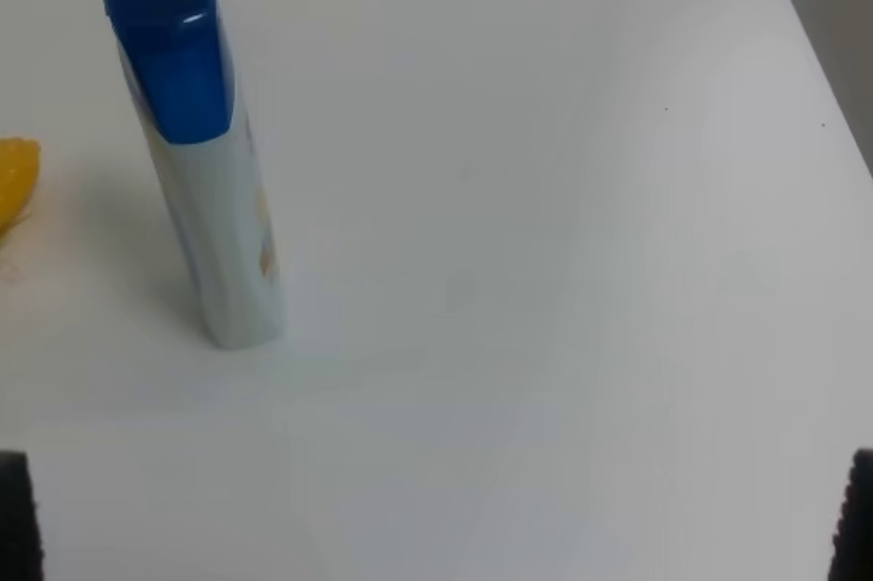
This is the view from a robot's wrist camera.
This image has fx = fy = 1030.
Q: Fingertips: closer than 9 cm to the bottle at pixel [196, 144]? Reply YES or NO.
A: NO
